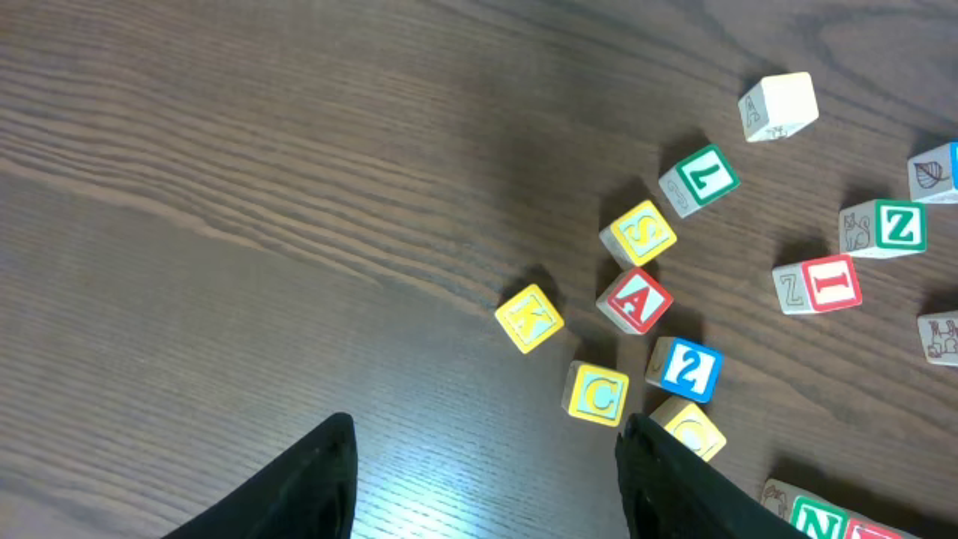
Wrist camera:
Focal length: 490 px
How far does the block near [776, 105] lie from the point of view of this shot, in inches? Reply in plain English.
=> The depth of the block near [776, 105] is 11.5 in.
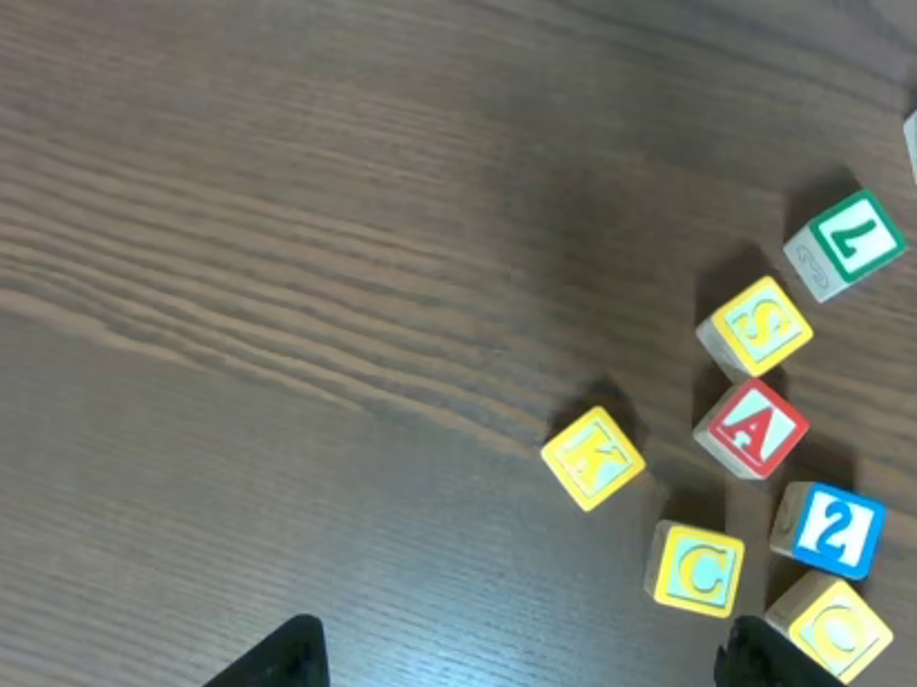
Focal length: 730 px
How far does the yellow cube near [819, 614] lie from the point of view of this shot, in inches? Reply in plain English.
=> The depth of the yellow cube near [819, 614] is 10.7 in.
